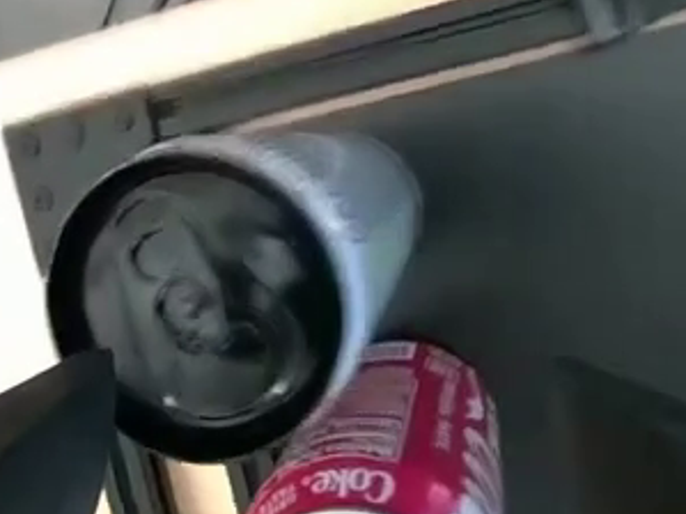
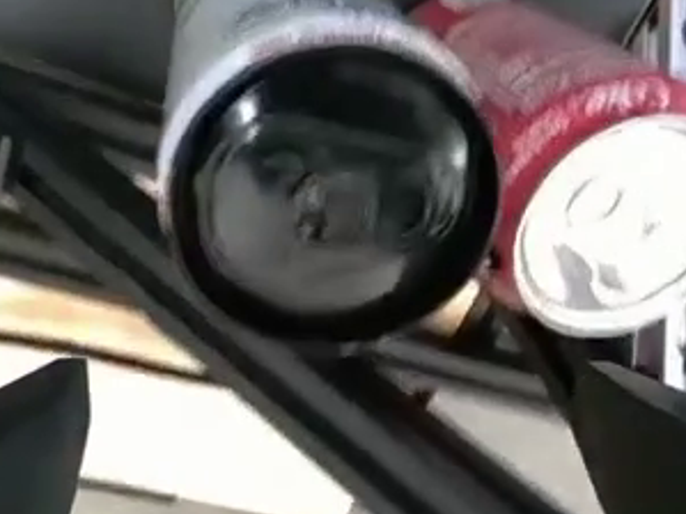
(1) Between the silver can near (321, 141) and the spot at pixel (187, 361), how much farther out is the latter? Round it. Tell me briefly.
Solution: 21 cm more distance.
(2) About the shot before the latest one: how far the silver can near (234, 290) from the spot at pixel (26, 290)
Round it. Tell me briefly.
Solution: I get 21 cm.
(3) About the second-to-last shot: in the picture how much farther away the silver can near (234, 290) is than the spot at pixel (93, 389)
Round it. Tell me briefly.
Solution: Just about 3 cm.
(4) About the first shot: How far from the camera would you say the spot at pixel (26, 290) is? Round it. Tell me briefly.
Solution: It's 29 cm away.
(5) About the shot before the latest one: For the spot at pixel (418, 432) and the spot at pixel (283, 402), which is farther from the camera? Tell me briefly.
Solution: That's the spot at pixel (418, 432).
